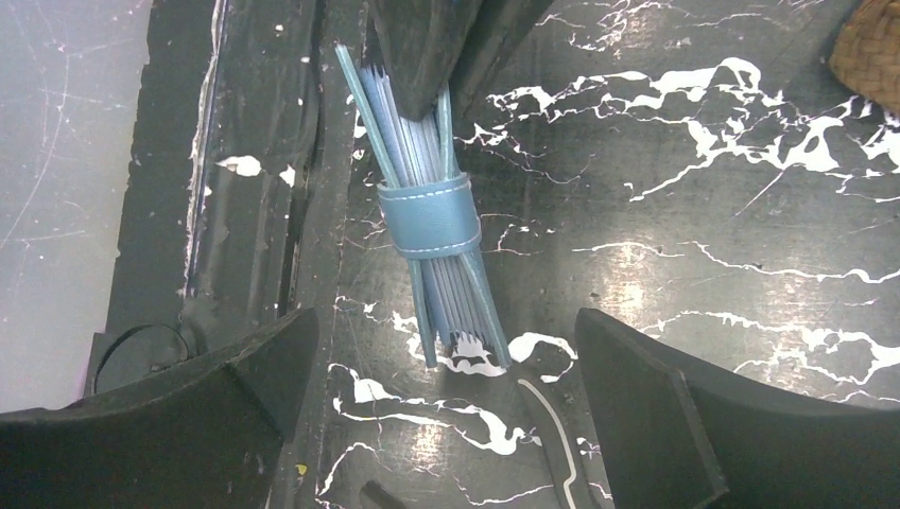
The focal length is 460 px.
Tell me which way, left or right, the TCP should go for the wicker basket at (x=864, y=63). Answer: It's right for the wicker basket.
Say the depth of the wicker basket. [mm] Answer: The camera is 204 mm from the wicker basket.
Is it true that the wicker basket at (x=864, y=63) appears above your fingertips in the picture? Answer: Yes.
